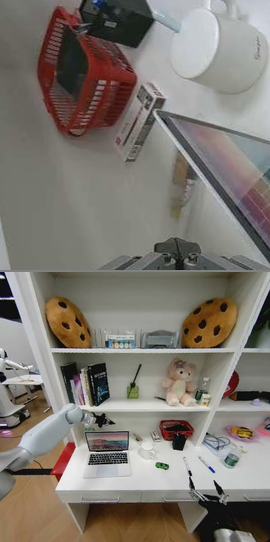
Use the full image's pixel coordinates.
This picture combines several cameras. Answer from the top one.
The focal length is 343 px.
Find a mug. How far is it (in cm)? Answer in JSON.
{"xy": [219, 48], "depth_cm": 38.8}
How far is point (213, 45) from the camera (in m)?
0.389
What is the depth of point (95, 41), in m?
0.633
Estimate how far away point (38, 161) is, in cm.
61.2
